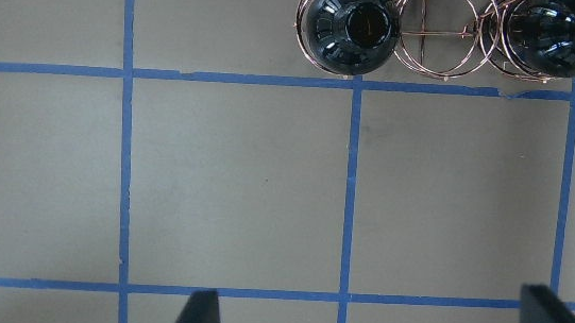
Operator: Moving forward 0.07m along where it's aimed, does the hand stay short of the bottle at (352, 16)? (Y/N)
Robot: Y
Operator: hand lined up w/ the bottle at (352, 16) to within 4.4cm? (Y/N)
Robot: N
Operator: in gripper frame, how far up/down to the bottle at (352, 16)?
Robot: 0.103m up
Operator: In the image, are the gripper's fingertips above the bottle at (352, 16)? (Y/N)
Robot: N
